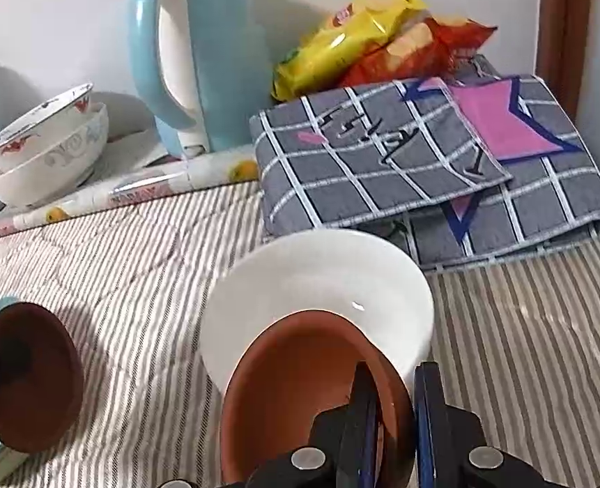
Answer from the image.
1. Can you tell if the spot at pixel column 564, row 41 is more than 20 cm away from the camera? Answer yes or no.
Yes.
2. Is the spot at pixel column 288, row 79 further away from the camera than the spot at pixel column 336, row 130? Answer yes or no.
Yes.
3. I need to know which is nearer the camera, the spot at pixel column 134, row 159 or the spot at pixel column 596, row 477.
spot at pixel column 596, row 477
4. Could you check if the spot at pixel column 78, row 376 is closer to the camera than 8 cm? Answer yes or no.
No.
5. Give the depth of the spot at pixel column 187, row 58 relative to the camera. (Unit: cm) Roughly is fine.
38
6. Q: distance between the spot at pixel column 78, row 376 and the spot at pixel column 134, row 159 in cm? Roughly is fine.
40
